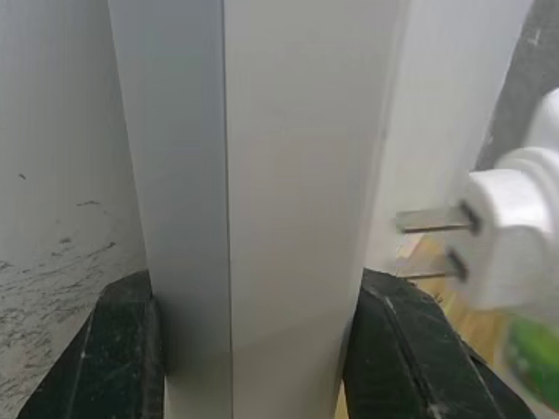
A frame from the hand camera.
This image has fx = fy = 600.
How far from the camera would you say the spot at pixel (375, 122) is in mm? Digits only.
68
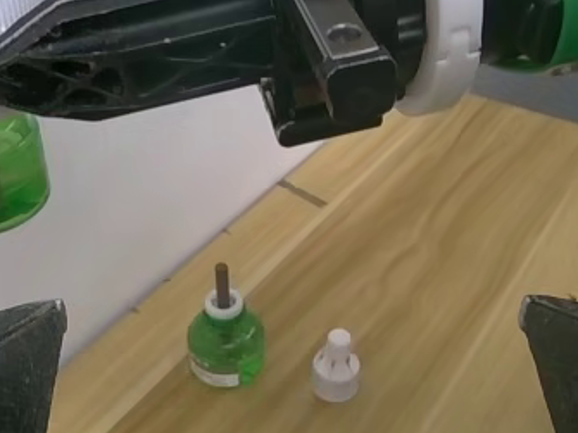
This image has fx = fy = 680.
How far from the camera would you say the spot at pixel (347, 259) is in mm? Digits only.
476
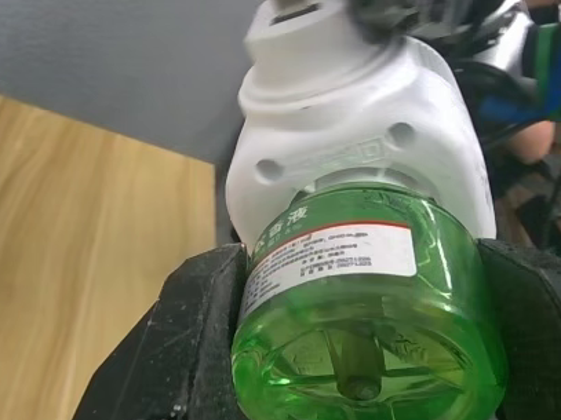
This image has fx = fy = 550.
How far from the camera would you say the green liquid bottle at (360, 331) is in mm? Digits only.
77
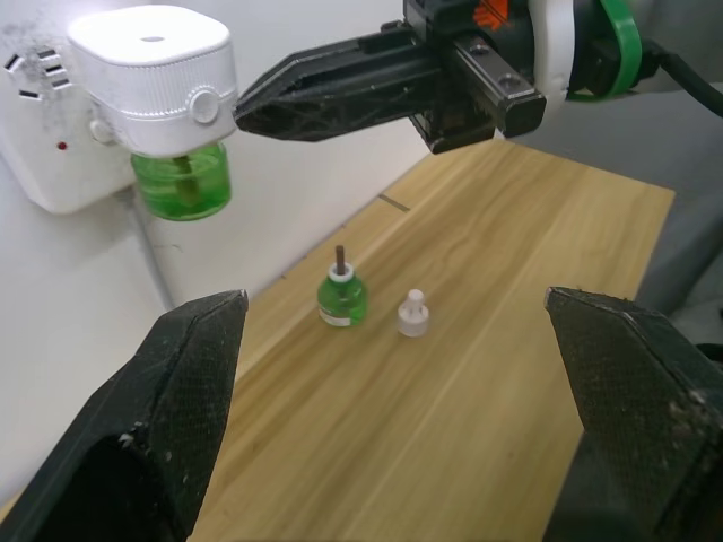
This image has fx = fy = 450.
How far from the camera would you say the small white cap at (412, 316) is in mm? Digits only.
383
